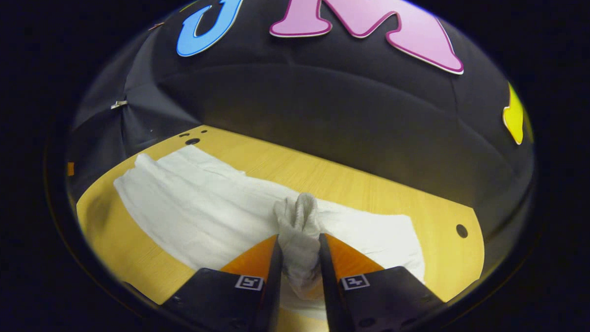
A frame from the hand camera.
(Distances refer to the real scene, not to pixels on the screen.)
pixel column 282, row 246 distance from pixel column 306, row 64: 33.9 centimetres
distance camera to pixel column 282, row 248: 12.4 centimetres
sensor-to-pixel column 348, row 261 distance: 8.7 centimetres
spatial distance pixel column 231, row 105 to pixel column 348, row 261: 49.3 centimetres
front-most of pixel column 306, row 64, pixel column 231, row 105: pixel column 306, row 64
distance camera to pixel column 282, row 246: 12.6 centimetres
